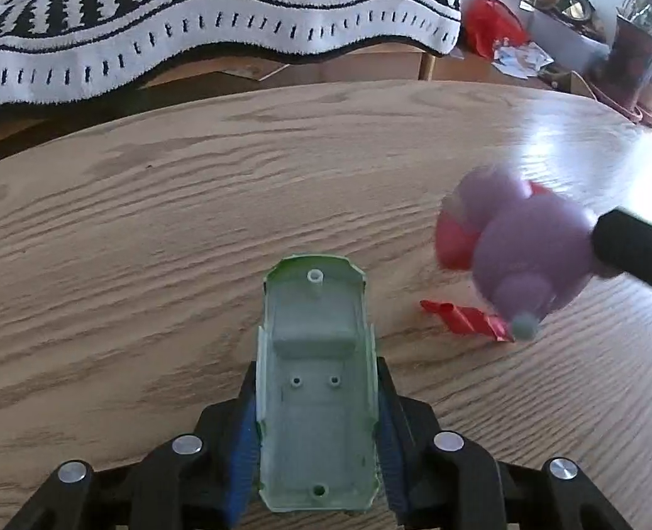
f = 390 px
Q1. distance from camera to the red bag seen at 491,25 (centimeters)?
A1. The depth is 168.9 cm.

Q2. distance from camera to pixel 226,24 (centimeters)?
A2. The depth is 60.0 cm.

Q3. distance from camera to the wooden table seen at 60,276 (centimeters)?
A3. The depth is 15.3 cm.

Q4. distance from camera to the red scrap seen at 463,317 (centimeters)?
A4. The depth is 15.4 cm.

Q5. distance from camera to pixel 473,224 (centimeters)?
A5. The depth is 13.7 cm.

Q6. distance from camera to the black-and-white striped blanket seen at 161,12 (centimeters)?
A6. The depth is 52.4 cm.

